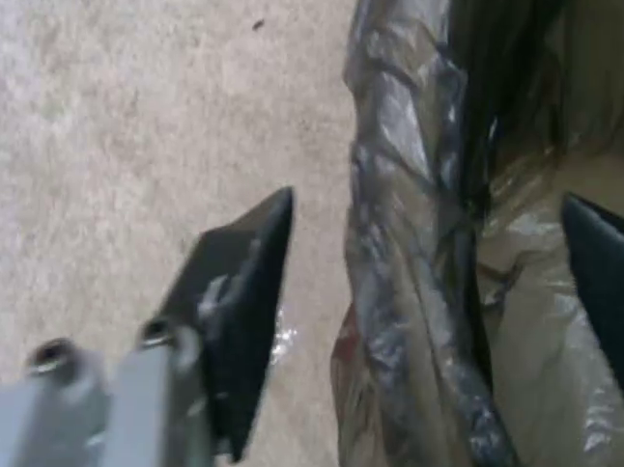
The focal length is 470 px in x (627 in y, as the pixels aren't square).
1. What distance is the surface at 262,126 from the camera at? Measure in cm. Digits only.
37.2
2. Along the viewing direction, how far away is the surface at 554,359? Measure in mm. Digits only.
264
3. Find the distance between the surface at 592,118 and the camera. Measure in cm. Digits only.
24.0
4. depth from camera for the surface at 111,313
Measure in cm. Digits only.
33.8
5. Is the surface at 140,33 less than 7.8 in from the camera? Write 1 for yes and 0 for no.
0
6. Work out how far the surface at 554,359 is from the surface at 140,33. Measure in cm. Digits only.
35.4
